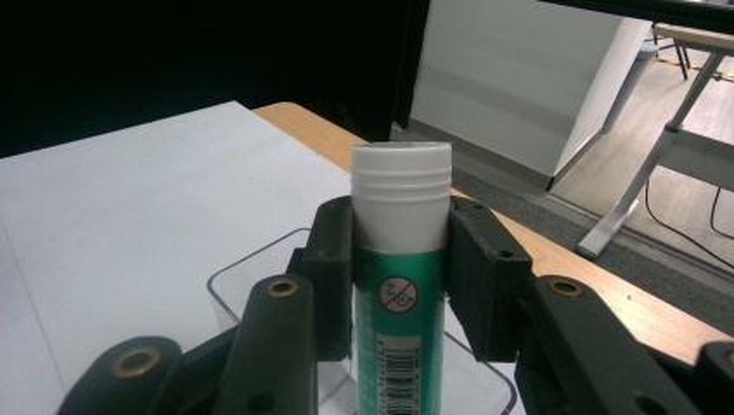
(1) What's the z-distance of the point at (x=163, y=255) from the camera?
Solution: ~12.4 inches.
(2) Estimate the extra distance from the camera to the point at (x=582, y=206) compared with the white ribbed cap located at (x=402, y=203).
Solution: ~58.3 inches.
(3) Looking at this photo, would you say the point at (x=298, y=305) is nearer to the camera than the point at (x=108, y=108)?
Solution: Yes.
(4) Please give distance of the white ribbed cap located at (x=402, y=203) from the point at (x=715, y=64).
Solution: ~61.4 inches.
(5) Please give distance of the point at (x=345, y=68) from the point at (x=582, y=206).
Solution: ~44.2 inches.
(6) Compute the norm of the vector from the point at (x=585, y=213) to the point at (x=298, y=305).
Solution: ~68.3 inches.
